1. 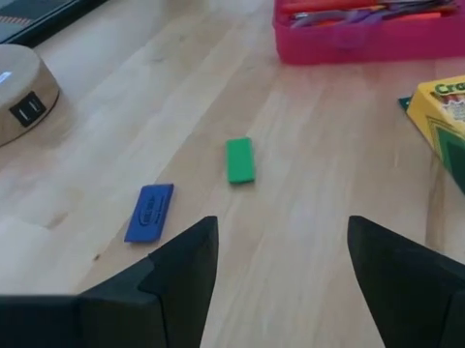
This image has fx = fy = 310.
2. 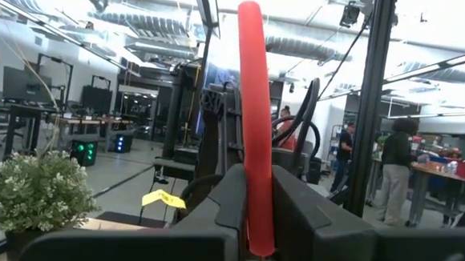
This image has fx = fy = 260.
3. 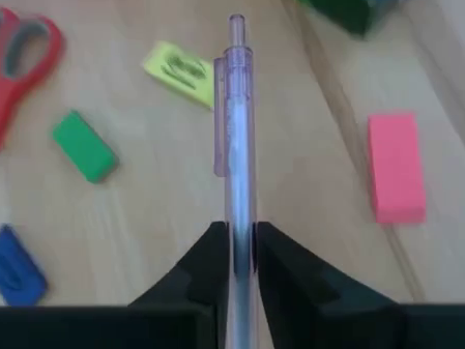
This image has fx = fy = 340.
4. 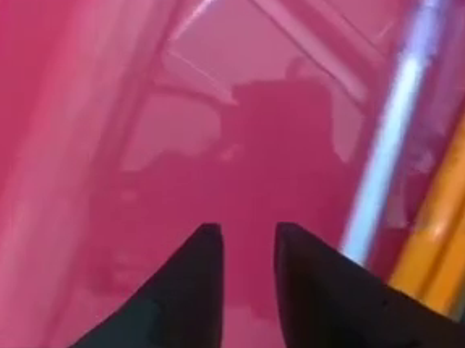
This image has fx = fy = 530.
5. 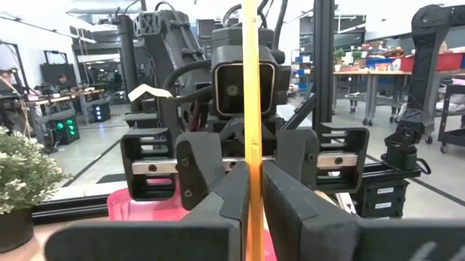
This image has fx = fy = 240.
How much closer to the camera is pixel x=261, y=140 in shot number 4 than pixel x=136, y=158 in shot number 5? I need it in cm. 4.0
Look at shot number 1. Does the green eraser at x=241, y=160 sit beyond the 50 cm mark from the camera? no
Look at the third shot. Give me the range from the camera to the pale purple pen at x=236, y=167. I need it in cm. 10.8
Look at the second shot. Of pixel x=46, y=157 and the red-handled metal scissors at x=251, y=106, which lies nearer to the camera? red-handled metal scissors at x=251, y=106
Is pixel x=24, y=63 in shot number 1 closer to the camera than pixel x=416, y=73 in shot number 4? no
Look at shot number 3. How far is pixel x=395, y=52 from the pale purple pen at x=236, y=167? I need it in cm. 11.6
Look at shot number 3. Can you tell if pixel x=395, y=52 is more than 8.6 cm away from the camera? yes
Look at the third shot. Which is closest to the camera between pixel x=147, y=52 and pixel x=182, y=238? pixel x=182, y=238
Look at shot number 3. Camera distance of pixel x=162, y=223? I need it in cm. 16.7
